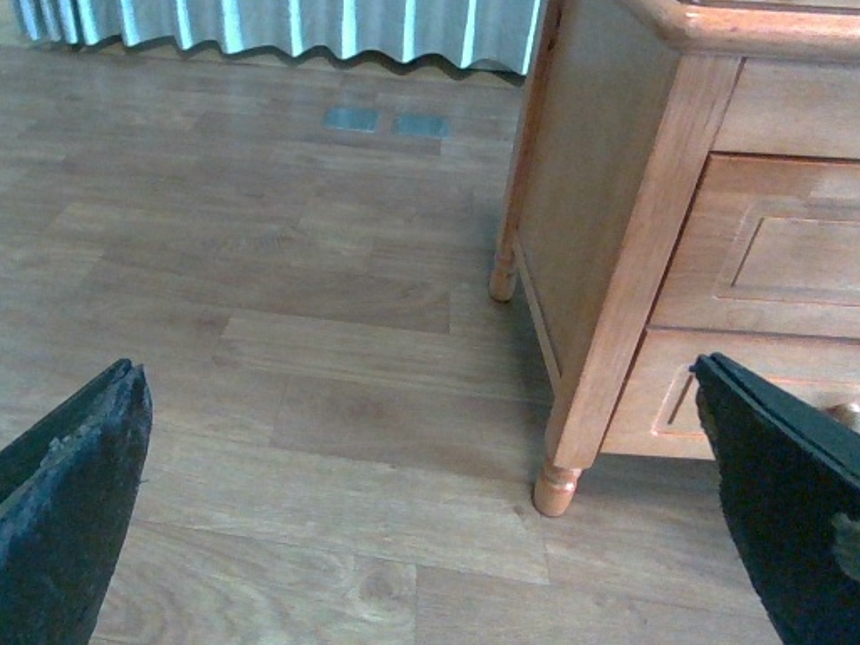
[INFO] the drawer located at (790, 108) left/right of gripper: right
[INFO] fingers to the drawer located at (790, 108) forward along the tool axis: 12.8 inches
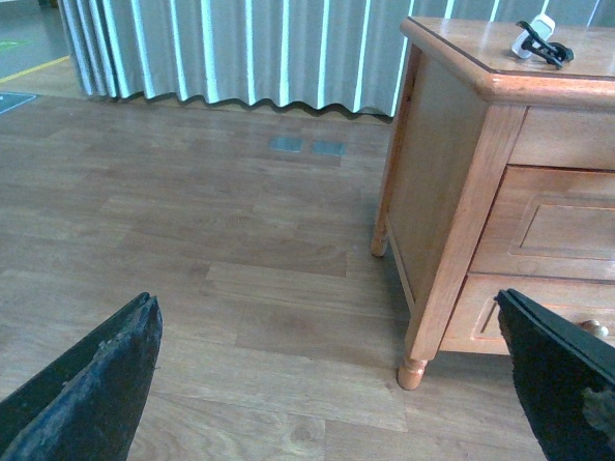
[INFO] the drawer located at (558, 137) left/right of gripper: right
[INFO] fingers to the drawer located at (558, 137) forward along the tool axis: 12.8 inches
